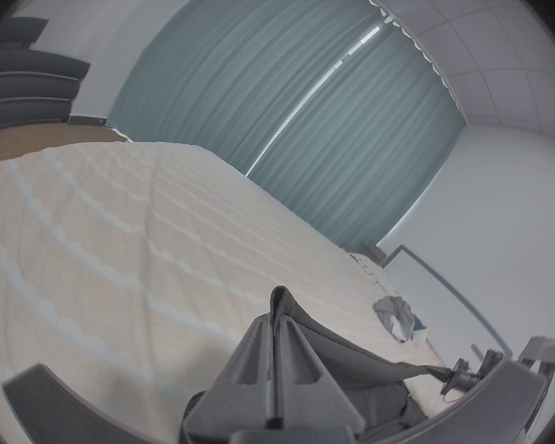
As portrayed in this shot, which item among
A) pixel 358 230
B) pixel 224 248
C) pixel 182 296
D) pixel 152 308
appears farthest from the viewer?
pixel 358 230

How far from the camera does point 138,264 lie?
0.16 m

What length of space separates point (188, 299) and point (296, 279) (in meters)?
0.29

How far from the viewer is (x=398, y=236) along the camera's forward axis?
168.6cm

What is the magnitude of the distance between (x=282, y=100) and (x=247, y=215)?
4.165ft

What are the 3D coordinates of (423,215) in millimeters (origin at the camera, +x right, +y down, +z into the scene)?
(1625, -94, 1535)

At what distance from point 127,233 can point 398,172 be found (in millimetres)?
2151

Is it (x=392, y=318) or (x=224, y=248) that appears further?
(x=392, y=318)

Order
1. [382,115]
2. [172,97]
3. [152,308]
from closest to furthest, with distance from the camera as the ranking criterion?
[152,308] → [172,97] → [382,115]

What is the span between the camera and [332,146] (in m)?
1.46

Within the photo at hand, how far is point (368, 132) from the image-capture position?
1.42 meters

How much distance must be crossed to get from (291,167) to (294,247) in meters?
1.06

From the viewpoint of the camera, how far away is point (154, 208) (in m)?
0.26

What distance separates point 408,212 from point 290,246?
6.281ft

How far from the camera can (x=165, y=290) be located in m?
0.16

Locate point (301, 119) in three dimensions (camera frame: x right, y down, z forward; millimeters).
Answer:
(209, -903, 1357)

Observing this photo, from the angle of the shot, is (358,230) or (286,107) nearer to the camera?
(286,107)

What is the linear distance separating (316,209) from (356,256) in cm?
61.0

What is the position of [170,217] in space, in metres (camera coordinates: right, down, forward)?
(-0.193, -0.011, 0.274)

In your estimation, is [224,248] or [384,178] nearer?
[224,248]

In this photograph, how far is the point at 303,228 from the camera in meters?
1.05

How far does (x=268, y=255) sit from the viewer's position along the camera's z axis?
0.42m

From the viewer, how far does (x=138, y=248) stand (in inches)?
6.84
